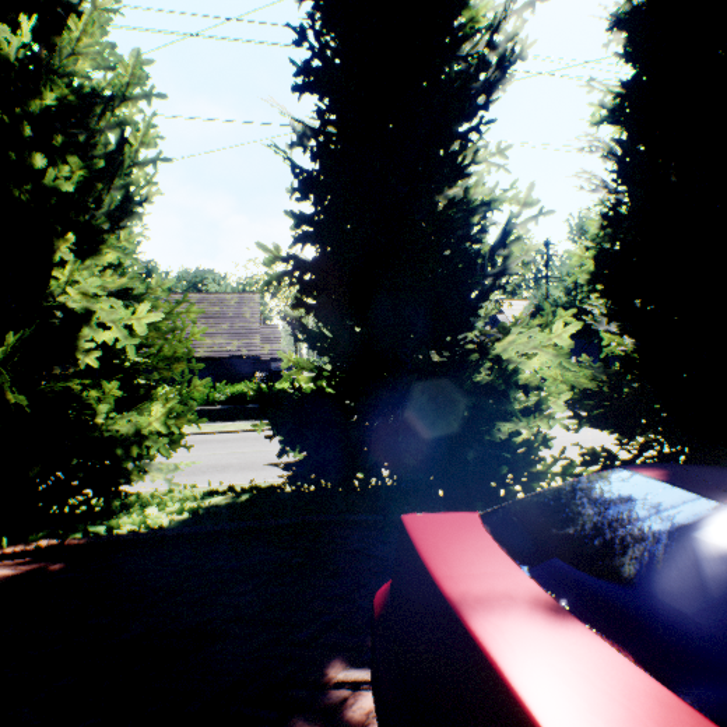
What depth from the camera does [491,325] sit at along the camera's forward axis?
68.5 metres

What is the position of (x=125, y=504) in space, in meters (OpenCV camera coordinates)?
(-2.99, 1.77, 5.53)

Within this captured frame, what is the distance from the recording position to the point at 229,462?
14137 mm

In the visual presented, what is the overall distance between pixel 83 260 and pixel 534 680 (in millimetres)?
6973

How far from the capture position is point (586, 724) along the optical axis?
3.29 ft

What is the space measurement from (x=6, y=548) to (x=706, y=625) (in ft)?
17.0

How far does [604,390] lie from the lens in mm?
8590

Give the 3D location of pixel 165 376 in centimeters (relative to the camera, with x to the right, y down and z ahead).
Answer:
(-314, 22, 705)

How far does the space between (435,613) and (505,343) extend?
490 cm

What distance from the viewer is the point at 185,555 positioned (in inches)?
168

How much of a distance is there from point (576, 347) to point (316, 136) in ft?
170

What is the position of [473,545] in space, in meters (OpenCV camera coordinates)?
(0.47, 0.79, 1.91)

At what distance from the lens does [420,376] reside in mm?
7061

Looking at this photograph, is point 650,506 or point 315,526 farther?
point 315,526

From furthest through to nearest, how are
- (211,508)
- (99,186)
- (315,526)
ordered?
(99,186)
(211,508)
(315,526)

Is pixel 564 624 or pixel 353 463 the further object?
pixel 353 463

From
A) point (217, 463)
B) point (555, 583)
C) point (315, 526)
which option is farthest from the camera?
point (217, 463)

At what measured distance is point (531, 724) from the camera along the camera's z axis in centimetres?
101

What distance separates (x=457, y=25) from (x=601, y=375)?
661cm

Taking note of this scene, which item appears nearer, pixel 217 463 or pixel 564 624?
pixel 564 624

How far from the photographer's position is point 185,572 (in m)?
3.93

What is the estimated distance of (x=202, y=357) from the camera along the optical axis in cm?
2551

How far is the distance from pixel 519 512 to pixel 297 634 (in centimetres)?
196
